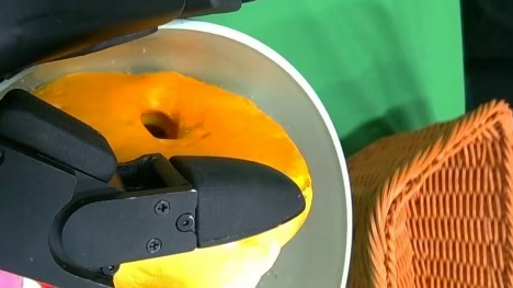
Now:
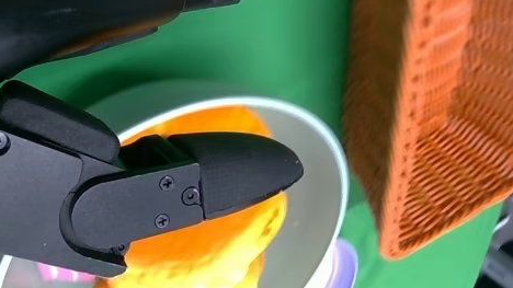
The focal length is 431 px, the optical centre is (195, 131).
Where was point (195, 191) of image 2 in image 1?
moved
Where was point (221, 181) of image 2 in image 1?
moved
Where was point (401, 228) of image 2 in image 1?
out of view
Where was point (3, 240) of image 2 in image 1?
on the gripper
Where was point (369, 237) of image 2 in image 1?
out of view
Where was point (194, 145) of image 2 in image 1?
on the gripper
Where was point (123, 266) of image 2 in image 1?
on the gripper
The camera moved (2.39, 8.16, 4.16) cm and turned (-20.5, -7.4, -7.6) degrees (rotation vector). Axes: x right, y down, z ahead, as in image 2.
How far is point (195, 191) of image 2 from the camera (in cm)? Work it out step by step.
In image 1: it moved, so can't triangulate
Depth ≈ 12.7 cm
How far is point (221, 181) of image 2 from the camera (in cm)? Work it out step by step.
In image 1: it moved, so can't triangulate
Depth ≈ 13.2 cm
